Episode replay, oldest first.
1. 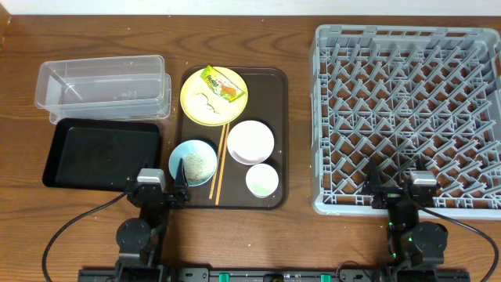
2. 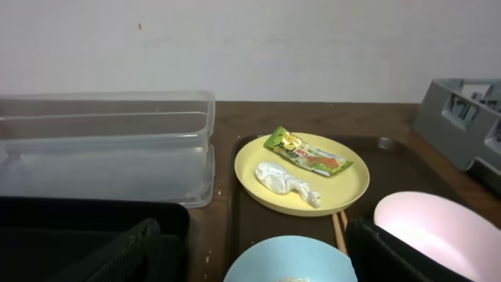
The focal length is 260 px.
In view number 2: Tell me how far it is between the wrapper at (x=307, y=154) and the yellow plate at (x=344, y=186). 8 cm.
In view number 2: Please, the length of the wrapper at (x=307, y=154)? 12 cm.
